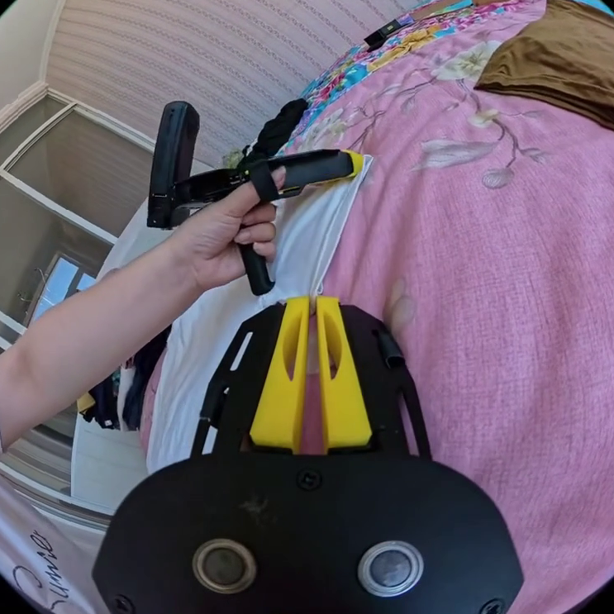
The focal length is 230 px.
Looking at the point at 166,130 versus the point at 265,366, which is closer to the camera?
the point at 265,366

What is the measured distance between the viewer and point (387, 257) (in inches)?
4.94

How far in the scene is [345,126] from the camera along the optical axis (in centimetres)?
24.9

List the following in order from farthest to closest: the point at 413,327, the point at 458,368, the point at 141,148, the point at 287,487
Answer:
the point at 141,148, the point at 413,327, the point at 458,368, the point at 287,487

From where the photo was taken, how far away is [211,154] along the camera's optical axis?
1.558 metres

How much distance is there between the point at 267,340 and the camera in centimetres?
9.1

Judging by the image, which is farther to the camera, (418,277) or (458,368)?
(418,277)

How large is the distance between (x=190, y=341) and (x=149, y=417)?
0.341 metres

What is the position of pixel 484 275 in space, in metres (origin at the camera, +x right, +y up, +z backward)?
(0.073, 0.012, -0.078)

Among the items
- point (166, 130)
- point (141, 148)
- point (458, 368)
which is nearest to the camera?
point (458, 368)

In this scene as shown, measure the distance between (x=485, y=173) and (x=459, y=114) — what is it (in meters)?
0.084

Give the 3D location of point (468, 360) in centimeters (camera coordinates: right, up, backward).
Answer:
(5.8, -2.0, -7.1)

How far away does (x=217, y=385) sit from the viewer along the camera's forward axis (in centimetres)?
7.5

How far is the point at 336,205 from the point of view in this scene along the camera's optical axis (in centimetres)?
18.7

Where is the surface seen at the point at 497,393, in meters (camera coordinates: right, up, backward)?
(0.064, -0.030, -0.060)

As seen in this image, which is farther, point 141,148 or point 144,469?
point 141,148

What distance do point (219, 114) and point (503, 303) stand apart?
1.956 m

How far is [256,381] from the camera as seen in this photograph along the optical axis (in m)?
0.075

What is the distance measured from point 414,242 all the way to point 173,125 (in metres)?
0.219

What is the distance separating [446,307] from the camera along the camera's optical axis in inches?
3.37

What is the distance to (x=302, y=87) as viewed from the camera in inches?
41.69

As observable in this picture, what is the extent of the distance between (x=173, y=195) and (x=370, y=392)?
210 millimetres

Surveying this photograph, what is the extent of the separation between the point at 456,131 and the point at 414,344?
0.504 ft
